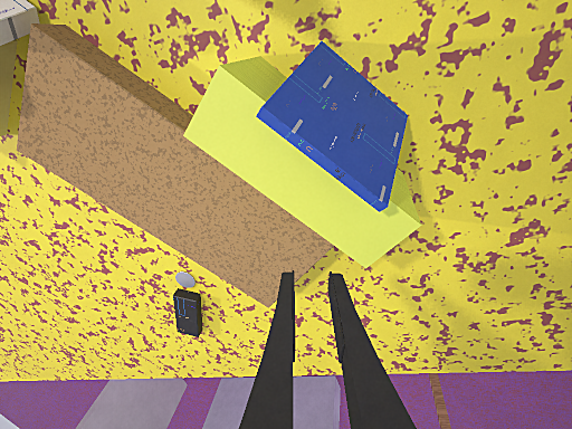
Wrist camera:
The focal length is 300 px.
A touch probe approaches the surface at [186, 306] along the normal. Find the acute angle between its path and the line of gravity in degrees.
0
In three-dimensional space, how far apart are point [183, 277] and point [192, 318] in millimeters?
52
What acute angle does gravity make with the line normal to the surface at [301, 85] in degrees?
71
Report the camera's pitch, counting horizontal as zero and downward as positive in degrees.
57
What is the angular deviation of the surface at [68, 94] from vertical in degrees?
90
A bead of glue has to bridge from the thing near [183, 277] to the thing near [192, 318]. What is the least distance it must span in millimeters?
5
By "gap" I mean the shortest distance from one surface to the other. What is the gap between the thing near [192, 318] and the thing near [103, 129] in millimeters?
67
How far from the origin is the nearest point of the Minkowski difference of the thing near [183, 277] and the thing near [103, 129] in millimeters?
49
